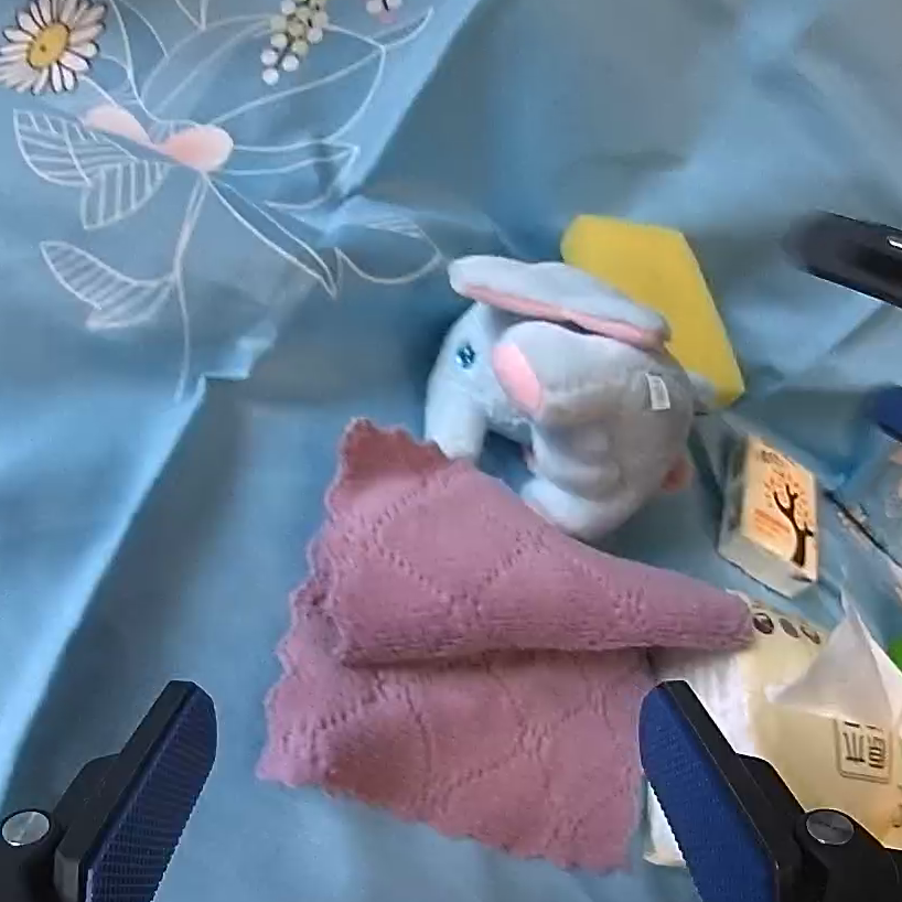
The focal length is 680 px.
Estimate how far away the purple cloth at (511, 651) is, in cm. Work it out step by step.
Real span: about 9.5 cm
Edges: (453, 837), (552, 524)
Apparent span = sqrt((552 - 453)^2 + (837 - 524)^2) = 328 px
Distance from the camera = focal length * real span / apparent span = 680 * 9.5 / 328 = 19.7 cm
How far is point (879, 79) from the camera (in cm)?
23.5
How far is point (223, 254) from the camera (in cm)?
19.4
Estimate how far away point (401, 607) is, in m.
0.17
